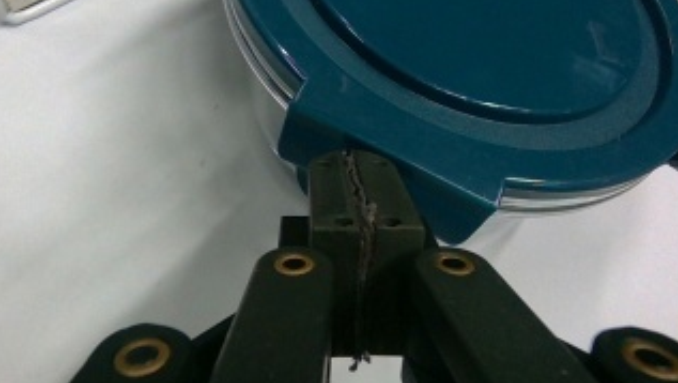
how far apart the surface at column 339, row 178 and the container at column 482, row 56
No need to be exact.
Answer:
I'd say 0.05 meters.
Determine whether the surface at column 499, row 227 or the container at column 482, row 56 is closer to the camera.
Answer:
I'd say the container at column 482, row 56.
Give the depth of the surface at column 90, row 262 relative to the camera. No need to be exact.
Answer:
Somewhere near 0.14 meters.
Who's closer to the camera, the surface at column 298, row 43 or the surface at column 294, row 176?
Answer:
The surface at column 298, row 43 is the nearer one.
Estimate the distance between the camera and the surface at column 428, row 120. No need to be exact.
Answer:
It's roughly 0.10 meters from the lens.
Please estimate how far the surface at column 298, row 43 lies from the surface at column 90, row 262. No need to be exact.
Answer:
Roughly 0.10 meters.
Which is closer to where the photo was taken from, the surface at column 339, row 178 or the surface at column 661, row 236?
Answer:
It looks like the surface at column 339, row 178 is nearer.
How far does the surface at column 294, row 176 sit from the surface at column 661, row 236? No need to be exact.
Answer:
I get 0.16 meters.
